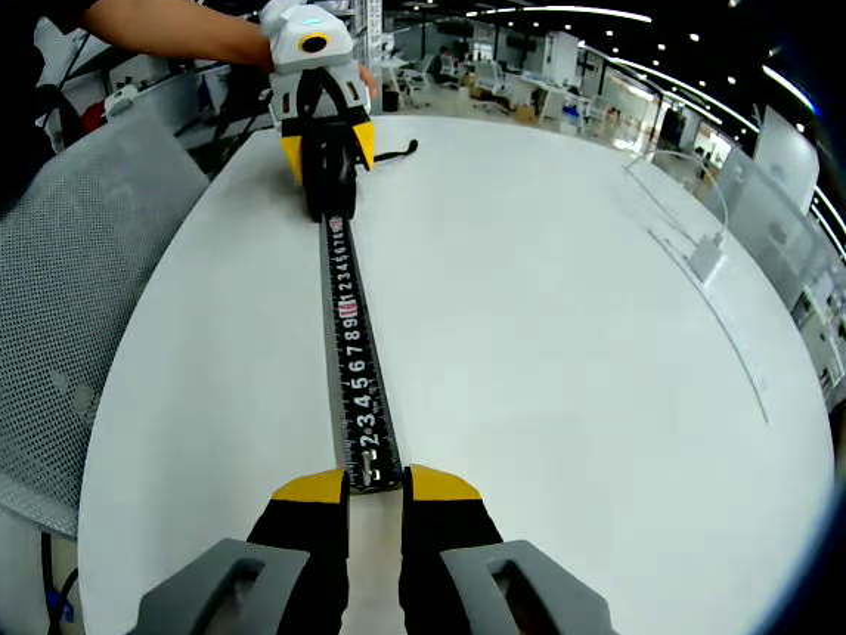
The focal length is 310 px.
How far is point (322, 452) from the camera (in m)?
0.14
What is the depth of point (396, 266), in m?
0.22
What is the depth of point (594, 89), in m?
3.00
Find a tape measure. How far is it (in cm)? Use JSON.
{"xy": [371, 454], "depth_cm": 12.2}
